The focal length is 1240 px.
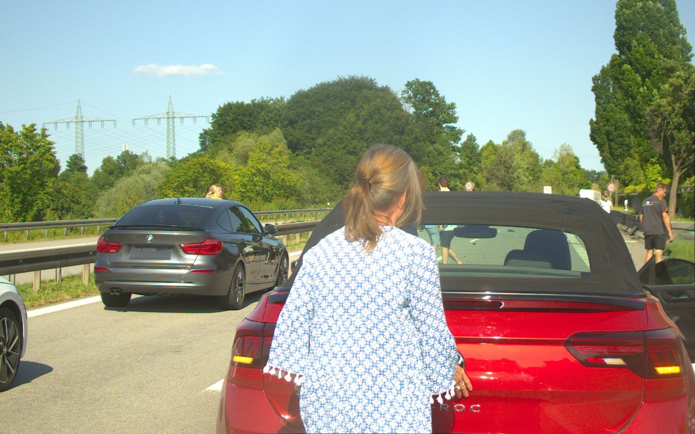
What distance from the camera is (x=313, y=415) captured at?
11.9 feet

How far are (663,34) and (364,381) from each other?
58.5 metres

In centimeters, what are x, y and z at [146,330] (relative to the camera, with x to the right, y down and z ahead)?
(-220, 130, 1378)

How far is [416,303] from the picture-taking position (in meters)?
3.62

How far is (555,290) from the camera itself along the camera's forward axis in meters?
4.24

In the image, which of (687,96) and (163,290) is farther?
(687,96)

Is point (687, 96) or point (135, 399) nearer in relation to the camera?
point (135, 399)

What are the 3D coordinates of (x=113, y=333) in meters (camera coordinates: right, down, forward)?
(-2.47, 1.28, 13.24)

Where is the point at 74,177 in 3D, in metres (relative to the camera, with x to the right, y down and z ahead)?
(-15.97, -2.03, 73.06)

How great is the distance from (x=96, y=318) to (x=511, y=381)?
11622 millimetres

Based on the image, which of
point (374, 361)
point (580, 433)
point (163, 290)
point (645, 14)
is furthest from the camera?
point (645, 14)

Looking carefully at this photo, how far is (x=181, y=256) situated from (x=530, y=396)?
1185cm

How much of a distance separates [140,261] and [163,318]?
34.1 inches

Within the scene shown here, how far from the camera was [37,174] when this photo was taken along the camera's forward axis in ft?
235

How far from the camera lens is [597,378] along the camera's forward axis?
402 cm

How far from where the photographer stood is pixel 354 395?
353cm

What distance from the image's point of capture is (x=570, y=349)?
3.98 meters

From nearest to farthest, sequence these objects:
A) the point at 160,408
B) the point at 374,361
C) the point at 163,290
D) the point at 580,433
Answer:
1. the point at 374,361
2. the point at 580,433
3. the point at 160,408
4. the point at 163,290

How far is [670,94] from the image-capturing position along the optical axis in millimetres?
58880

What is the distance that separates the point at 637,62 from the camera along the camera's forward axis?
60.3 meters

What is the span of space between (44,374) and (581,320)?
724 centimetres

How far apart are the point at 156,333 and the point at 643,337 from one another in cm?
993
